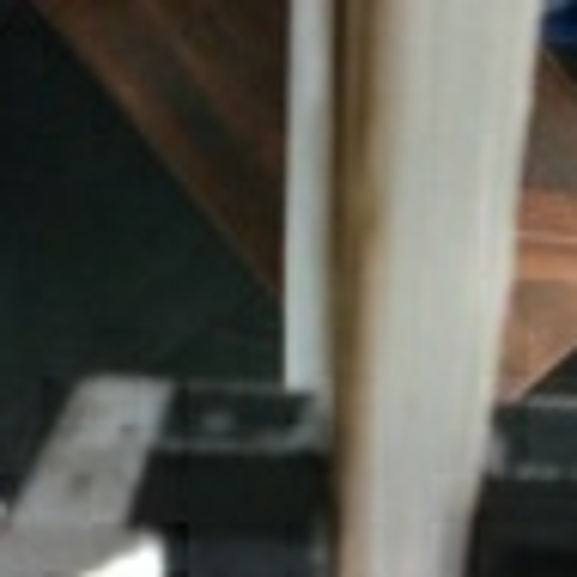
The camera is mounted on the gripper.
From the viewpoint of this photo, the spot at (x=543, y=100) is 40 centimetres away.
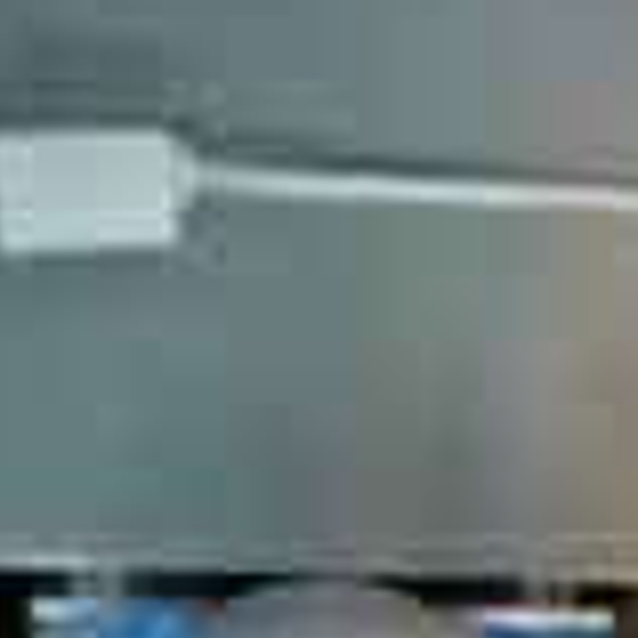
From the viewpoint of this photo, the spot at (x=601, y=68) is 32 centimetres away.
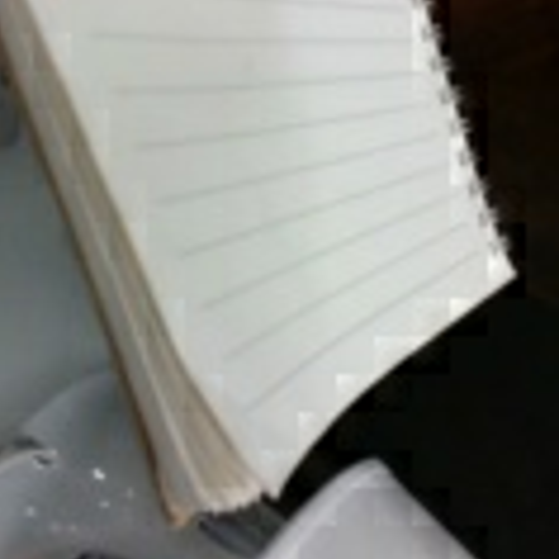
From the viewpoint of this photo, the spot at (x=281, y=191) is 13 centimetres away.
